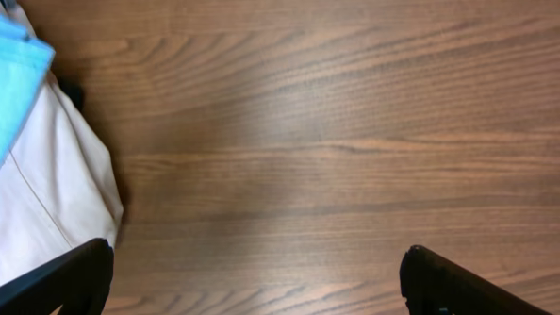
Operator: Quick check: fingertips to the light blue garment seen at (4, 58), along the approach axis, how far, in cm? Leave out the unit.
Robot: 15.1
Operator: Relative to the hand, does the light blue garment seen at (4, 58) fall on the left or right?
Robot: left
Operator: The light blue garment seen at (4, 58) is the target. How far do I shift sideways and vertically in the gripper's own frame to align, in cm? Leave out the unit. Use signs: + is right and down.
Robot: (-18.2, -3.4)
